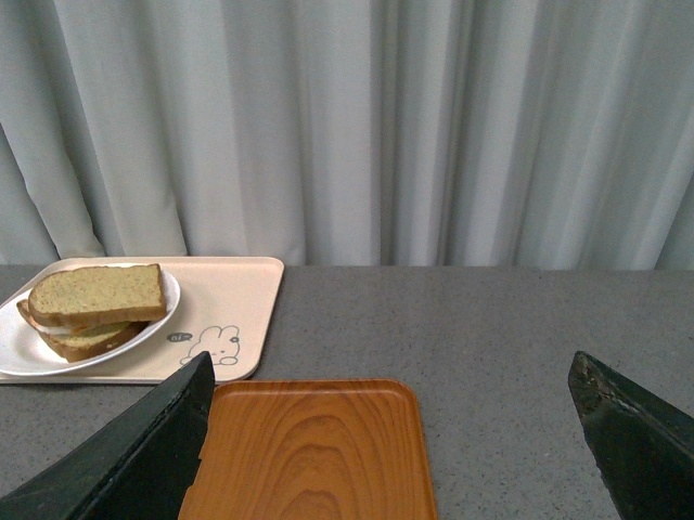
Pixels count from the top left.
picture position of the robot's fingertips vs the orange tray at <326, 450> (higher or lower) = Higher.
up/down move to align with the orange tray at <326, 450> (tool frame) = 28.2 centimeters down.
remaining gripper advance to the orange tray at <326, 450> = 18.6 centimeters.
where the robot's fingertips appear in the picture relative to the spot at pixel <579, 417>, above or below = Above.
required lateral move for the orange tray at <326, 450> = Left.
